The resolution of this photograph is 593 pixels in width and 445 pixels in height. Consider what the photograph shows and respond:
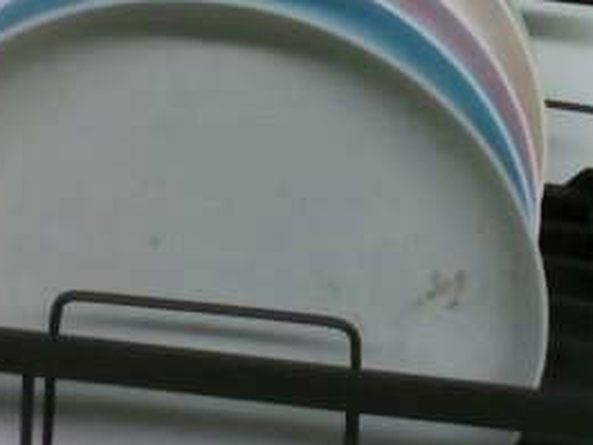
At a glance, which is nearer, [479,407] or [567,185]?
[479,407]

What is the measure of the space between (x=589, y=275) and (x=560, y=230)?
28 mm

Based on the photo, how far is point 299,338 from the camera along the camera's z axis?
0.395m

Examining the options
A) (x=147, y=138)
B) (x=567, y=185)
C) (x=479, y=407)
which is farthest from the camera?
(x=567, y=185)

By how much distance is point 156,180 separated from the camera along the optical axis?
375 millimetres

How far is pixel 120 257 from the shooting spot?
387mm

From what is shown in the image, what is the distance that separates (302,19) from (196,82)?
39 mm

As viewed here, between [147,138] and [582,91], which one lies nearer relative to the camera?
[147,138]

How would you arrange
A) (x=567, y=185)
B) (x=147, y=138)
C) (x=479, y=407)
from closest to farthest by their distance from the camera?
1. (x=479, y=407)
2. (x=147, y=138)
3. (x=567, y=185)

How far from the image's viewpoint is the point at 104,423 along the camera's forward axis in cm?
41.7

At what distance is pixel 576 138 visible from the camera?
0.624 metres

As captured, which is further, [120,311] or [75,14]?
[120,311]

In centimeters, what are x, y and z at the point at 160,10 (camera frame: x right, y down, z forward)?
(-3.3, -5.3, 34.0)

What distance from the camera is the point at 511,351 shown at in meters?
0.381

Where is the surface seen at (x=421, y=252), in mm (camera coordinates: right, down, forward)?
(35, 9, 378)

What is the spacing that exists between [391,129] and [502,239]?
0.044 meters

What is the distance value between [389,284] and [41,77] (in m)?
0.110

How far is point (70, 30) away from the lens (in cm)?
35.0

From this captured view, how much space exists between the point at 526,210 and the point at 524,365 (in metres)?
0.050

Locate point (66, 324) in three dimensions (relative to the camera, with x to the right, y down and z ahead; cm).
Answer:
(-6.5, 2.9, 39.5)

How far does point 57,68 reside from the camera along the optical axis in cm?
35.8

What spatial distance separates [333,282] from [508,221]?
55mm

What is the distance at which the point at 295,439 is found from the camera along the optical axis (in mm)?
413
